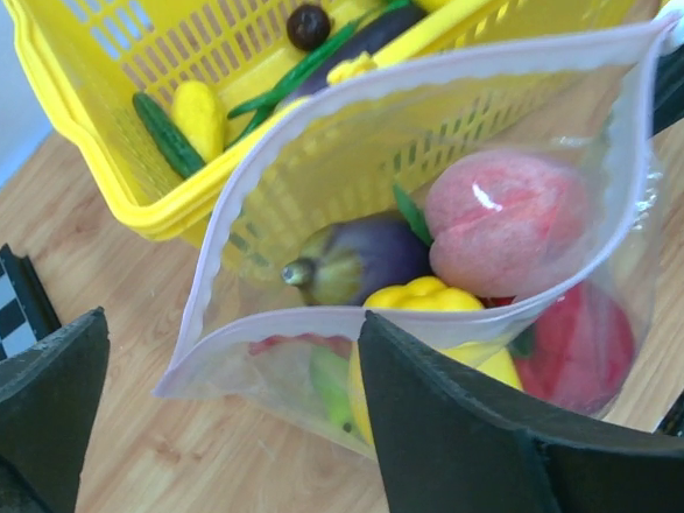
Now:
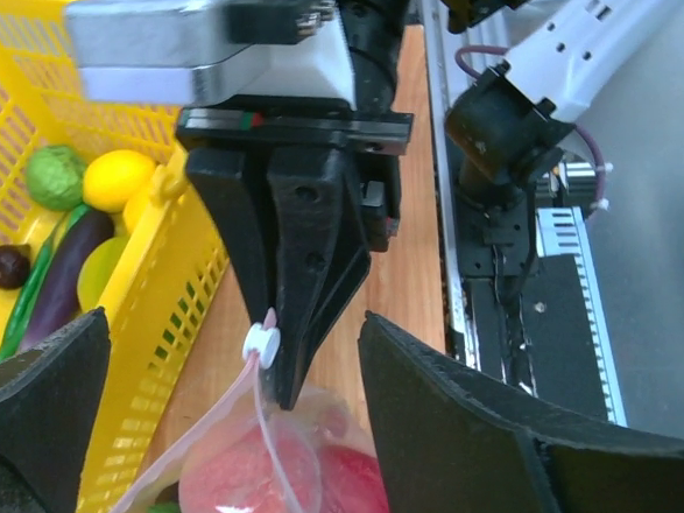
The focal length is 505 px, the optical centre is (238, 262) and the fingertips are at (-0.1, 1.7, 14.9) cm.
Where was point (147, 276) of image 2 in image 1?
[488, 21]
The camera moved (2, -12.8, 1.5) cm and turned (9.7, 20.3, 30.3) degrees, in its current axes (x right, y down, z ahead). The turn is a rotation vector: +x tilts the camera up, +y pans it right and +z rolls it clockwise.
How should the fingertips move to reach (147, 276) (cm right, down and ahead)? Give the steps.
In image 1: (488, 21)
Lens distortion: small
With the camera's turn undone = (488, 21) rotated by (-9.7, -20.3, -30.3) degrees = (178, 91)
Shift in y = 91 - 276 = -185 px
Pixels from centre = 91 - 262 = -171 px
Depth = (focal length * move down - pixels from centre * move ahead) / shift = (505 * (-12.8) - (-171) * 1.5) / (-185) = (-6464 - (-256.5)) / (-185) = -6207.5 / (-185) = 33.6 cm
Right of the camera = (x - centre x) * depth / focal length = (147 - 238) * 33.6 / 505 = -6.1 cm
Down from the camera = (y - centre y) * depth / focal length = (276 - 262) * 33.6 / 505 = 0.9 cm
Offset = (right, down, depth) - fingertips = (-6.1, 0.9, 33.6) - (-0.1, 1.7, 14.9) = (-6.0, -0.8, 18.7) cm
If I closed now, would that point be between the fingertips? no
